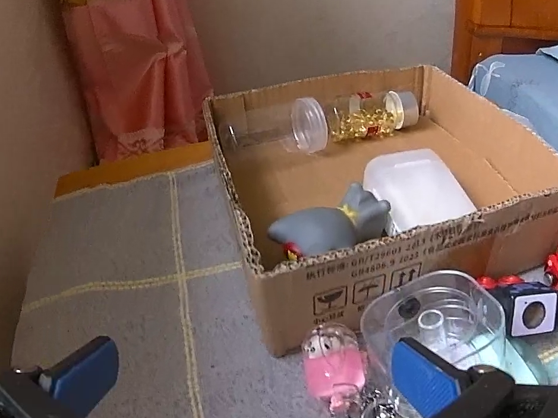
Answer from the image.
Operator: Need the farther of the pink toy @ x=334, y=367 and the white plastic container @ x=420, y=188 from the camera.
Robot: white plastic container
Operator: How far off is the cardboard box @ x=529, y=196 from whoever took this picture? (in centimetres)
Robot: 23.6
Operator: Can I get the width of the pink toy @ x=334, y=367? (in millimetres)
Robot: 34
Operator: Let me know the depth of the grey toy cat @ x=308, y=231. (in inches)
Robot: 10.8
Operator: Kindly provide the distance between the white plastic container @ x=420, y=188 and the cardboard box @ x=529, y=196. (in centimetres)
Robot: 7.9
